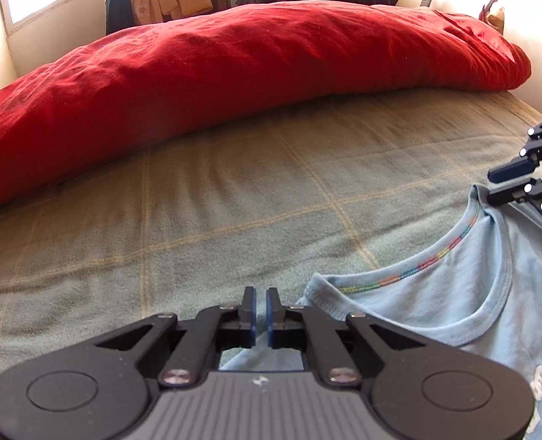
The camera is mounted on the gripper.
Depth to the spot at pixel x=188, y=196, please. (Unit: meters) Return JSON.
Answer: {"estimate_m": 0.252}
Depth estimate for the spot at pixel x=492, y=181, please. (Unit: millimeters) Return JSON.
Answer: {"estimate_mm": 217}
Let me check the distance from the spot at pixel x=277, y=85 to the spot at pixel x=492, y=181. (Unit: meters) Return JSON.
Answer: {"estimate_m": 0.266}
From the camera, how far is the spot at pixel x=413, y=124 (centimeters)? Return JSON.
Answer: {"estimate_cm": 32.1}
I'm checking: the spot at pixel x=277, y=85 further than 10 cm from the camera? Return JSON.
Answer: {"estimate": true}
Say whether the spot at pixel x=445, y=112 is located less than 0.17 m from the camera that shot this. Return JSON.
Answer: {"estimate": false}
